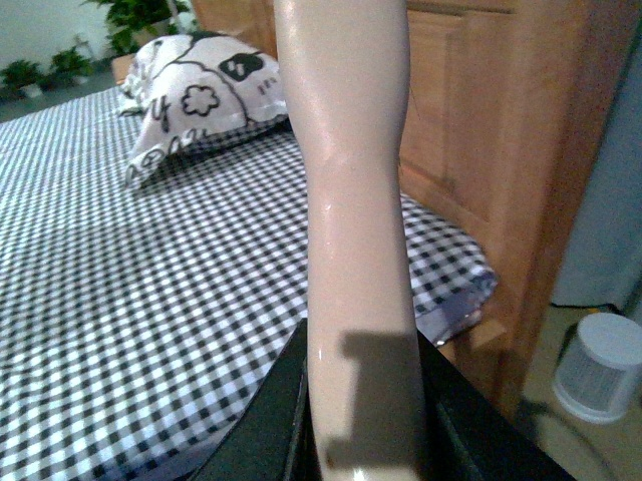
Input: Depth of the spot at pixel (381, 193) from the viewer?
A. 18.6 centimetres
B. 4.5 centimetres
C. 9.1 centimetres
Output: C.
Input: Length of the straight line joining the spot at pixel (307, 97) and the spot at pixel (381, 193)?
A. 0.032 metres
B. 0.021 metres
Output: A.
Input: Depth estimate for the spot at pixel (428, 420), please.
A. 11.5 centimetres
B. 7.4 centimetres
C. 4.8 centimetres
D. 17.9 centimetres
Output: B.
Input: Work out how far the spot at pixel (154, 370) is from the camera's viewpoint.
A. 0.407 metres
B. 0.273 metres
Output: A.
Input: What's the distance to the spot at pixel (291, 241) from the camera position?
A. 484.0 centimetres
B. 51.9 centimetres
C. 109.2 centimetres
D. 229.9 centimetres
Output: B.
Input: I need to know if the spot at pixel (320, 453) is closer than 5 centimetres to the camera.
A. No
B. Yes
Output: A.
